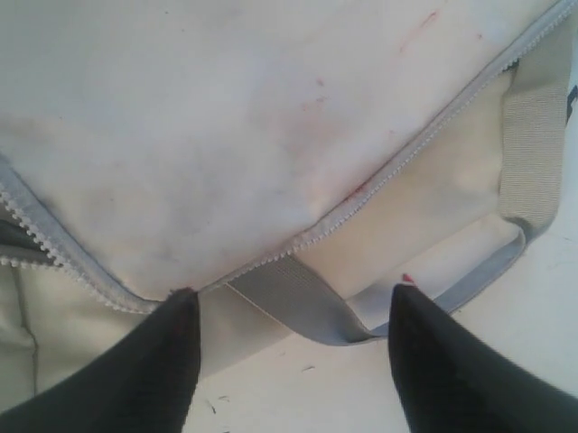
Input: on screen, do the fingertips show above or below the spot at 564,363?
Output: Above.
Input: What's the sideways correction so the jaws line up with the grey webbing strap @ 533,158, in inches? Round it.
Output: Right 6 inches.
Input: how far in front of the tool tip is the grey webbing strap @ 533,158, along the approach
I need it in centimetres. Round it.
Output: ~17 centimetres.
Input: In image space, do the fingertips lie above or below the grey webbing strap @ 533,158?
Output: Below.
